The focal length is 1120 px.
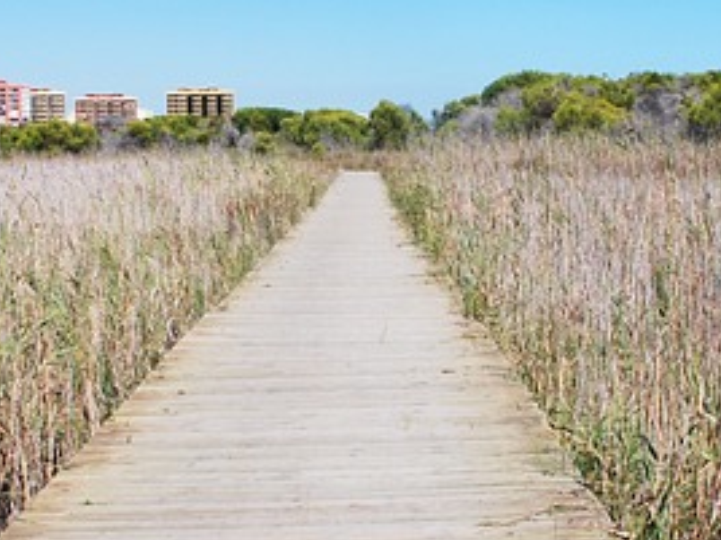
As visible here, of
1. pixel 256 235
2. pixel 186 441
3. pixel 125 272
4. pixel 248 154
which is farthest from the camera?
pixel 248 154

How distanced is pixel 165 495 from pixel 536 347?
2.76 meters

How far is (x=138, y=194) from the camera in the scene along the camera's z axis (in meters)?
10.2

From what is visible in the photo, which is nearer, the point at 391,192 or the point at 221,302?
the point at 221,302

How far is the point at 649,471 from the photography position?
3661 millimetres

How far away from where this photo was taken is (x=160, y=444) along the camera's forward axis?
481cm

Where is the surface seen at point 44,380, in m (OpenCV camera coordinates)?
(-1.35, 0.47, 4.71)

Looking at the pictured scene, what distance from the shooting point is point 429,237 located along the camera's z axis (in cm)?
1309

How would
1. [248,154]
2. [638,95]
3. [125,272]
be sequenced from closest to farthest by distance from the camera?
[125,272]
[248,154]
[638,95]

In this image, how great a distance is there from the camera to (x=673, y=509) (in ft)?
10.7

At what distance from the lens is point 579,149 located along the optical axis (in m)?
13.7

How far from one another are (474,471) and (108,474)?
140 centimetres

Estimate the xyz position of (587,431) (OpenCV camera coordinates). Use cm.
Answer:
(87, 62, 450)

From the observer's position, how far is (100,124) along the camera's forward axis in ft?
154

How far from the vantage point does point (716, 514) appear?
306cm

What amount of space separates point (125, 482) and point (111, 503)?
0.27 m

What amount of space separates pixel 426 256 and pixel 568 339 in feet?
20.6

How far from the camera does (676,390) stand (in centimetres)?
392

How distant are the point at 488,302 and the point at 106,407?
3169 millimetres

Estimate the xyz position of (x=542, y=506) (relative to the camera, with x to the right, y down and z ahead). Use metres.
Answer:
(0.59, 0.77, 3.80)

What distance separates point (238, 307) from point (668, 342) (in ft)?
14.5

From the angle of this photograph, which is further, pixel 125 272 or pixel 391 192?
pixel 391 192

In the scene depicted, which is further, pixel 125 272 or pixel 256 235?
pixel 256 235
